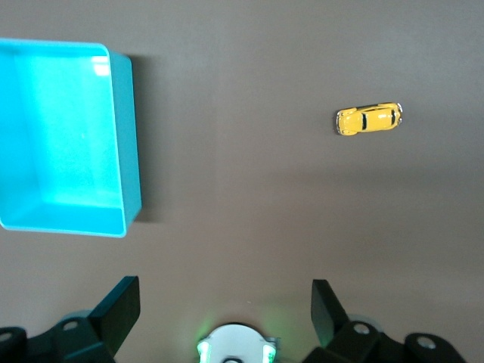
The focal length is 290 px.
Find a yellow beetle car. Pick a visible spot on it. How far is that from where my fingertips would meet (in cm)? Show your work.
Where the fingertips would meet: at (225, 295), depth ≈ 16.4 cm
Yellow beetle car: at (382, 116), depth ≈ 50.1 cm
Forward = object depth - fingertip depth = 50.1 - 16.4 = 33.7 cm
Right of the fingertips ≈ 24.8 cm
Down from the fingertips ≈ -17.9 cm
Distance = √(forward² + right² + down²) = √(33.7² + 24.8² + (-17.9)²) = 45.5 cm
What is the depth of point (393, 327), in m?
0.691
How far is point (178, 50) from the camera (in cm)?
51.9
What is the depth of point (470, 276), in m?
0.635
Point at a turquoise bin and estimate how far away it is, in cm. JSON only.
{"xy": [69, 170], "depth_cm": 60.6}
